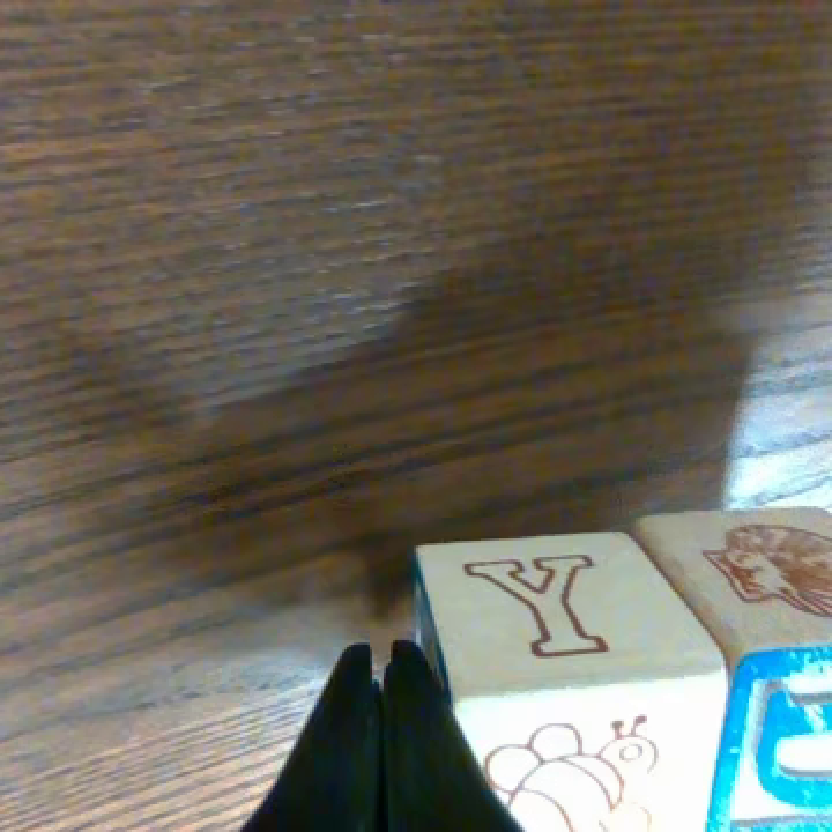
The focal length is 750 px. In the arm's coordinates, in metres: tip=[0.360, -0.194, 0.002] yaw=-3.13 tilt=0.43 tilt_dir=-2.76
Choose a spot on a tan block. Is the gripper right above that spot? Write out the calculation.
Tan block: pixel (569, 648)
Where the gripper would land: (351, 632)
Gap right in the picture ≈ 0.015 m
Gap up in the picture ≈ 0.011 m (as if seen from straight overhead; perspective puts the point's pixel below the landing spot)
Picture right, in the arm's axes = (cos(yaw), sin(yaw)) = (cos(-3.13), sin(-3.13)) = (-1.000, -0.012)
Picture up, in the arm's axes = (-sin(yaw), cos(yaw)) = (0.012, -1.000)
Move = gap right × picture right + gap up × picture up = 0.015 × (-1.000, -0.012) + 0.011 × (0.012, -1.000) = (-0.015, -0.011) m
Goal = tip + move = (0.360, -0.194) + (-0.015, -0.011) = (0.345, -0.205) m
Distance to move = √((-0.015)² + (-0.011)²) = 0.019 m
Lined up (within 0.02 m)? 0.019 < 0.02, so yes
